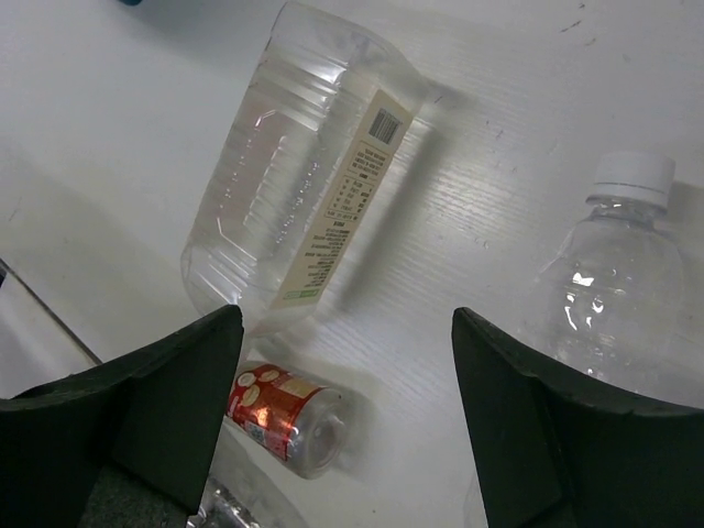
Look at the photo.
How far from the camera would you say the spot at (156, 268) is?
a. 400 millimetres b. 578 millimetres
a. 400 millimetres
Give me the range from the camera to the spot at (415, 361).
a. 277 millimetres b. 97 millimetres c. 164 millimetres d. 467 millimetres
a. 277 millimetres
Estimate depth: the spot at (484, 90).
a. 567 millimetres b. 2734 millimetres c. 1245 millimetres d. 258 millimetres
d. 258 millimetres
the depth at the spot at (619, 182)?
a. 39 millimetres b. 68 millimetres c. 210 millimetres d. 119 millimetres
c. 210 millimetres
What's the depth of the spot at (153, 227) in this frame?
a. 246 millimetres b. 403 millimetres
b. 403 millimetres
How far does the camera sit from the spot at (294, 216)?
a. 239 millimetres b. 167 millimetres c. 117 millimetres
a. 239 millimetres
Find the distance between the spot at (294, 216) and the spot at (583, 150).
a. 95 millimetres b. 162 millimetres
b. 162 millimetres
